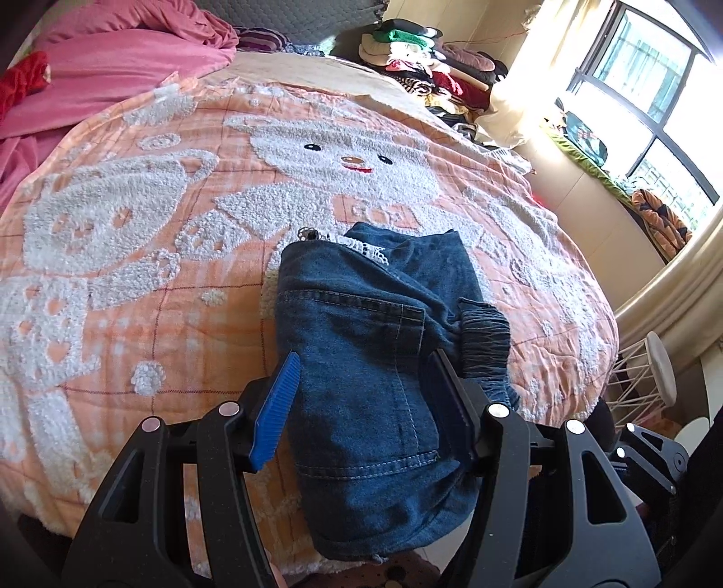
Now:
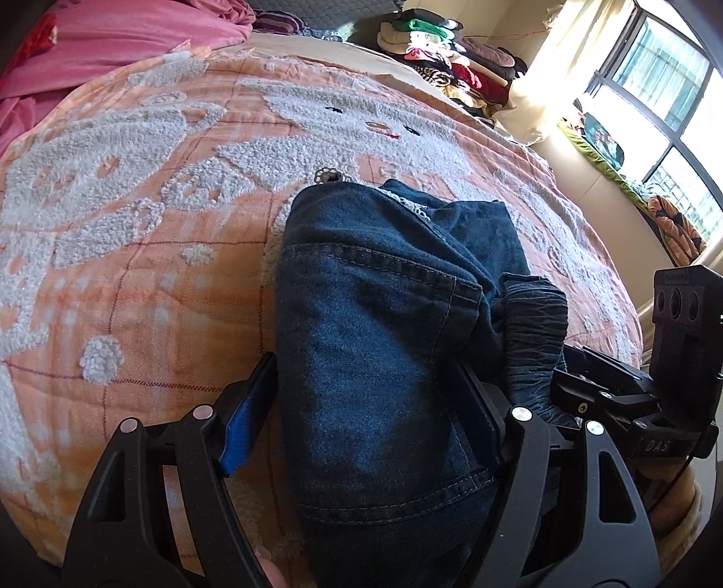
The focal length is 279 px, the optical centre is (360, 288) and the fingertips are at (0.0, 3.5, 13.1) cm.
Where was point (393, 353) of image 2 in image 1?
[359, 364]
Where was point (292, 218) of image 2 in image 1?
[282, 269]
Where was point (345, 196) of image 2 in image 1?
[320, 253]
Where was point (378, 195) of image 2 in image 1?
[344, 250]
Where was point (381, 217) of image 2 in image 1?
[348, 266]
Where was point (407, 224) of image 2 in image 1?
[367, 270]
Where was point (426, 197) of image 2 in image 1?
[388, 235]
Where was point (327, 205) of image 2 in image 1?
[308, 261]
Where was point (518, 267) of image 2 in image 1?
[469, 288]
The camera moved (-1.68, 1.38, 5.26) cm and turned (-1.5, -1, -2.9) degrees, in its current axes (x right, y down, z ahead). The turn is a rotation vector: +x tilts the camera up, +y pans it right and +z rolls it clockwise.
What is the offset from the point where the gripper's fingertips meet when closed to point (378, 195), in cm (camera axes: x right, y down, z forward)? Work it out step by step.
Same point in image 1: (344, 250)
Lens distortion: too large to triangulate
Depth by eye ≈ 12.0 cm
Right of the camera ≈ 0.8 cm
Down from the camera ≈ -4.2 cm
Offset = (right, down, depth) − fingertips = (0.8, -4.2, 12.0) − (0.0, 3.5, 13.1) = (0.8, -7.7, -1.1) cm
Is that point where the fingertips would close? no
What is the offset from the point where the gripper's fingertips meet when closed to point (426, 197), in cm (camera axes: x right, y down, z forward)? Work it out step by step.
Same point in image 1: (388, 235)
Lens distortion: too large to triangulate
Depth by eye ≈ 18.4 cm
Right of the camera ≈ 4.7 cm
Down from the camera ≈ -6.4 cm
Offset = (right, down, depth) − fingertips = (4.7, -6.4, 18.4) − (0.0, 3.5, 13.1) = (4.7, -9.9, 5.3) cm
Is that point where the fingertips would close? no
